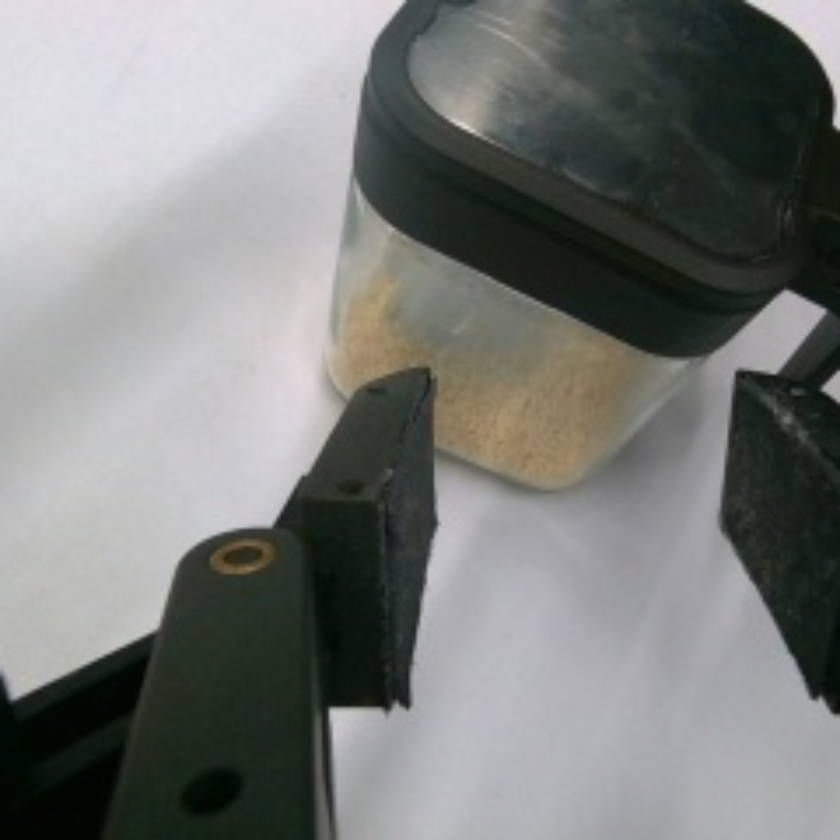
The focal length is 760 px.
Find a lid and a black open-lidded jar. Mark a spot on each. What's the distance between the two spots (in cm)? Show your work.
Lid: pixel (593, 131), depth ~ 11.7 cm
Black open-lidded jar: pixel (614, 183), depth ~ 11.4 cm
Gap in the image plane ~ 1.0 cm
Depth gap = 11.7 - 11.4 = 0.3 cm
Total distance = sqrt(gap in the image plane**2 + depth gap**2) = sqrt(1.0**2 + 0.3**2) = 1.0 cm
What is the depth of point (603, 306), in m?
0.122
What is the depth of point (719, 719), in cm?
17.3
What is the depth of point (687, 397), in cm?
21.1
